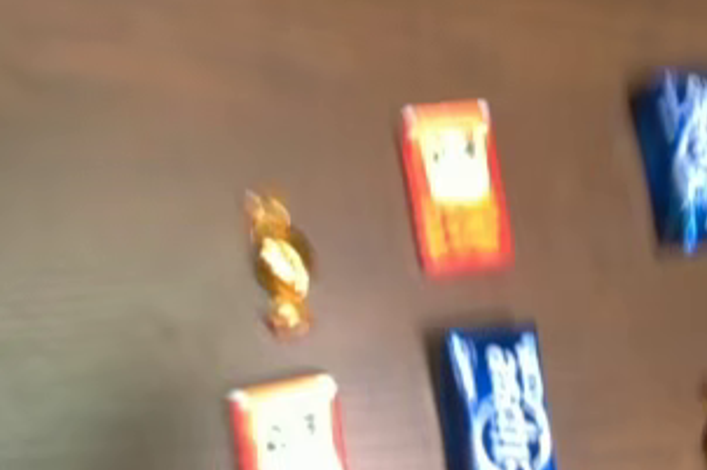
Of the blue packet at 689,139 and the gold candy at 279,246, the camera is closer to the gold candy.
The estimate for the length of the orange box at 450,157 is 2.9 in.
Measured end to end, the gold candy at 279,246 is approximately 2.2 in.
